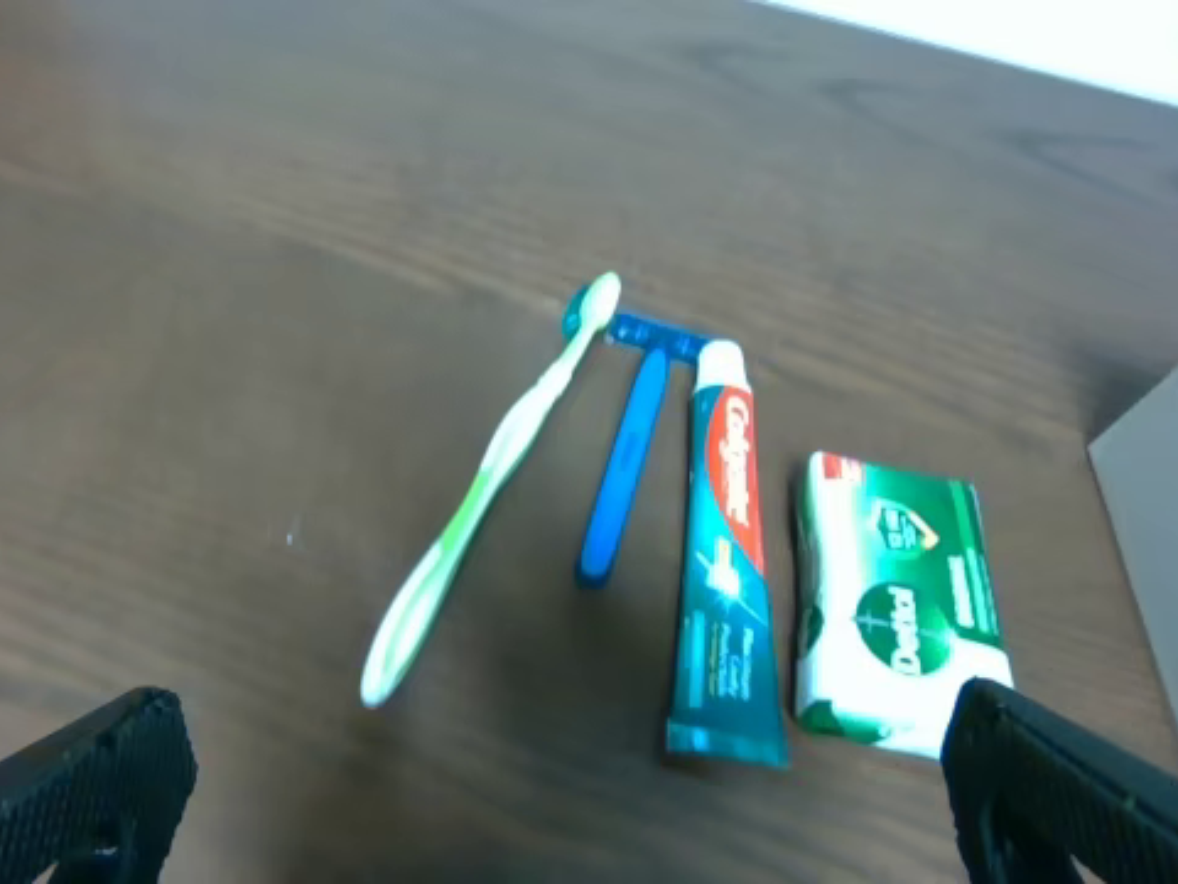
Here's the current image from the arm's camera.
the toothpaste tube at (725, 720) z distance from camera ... 218 millimetres
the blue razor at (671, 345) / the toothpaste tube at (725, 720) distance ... 141 millimetres
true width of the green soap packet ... 55 millimetres
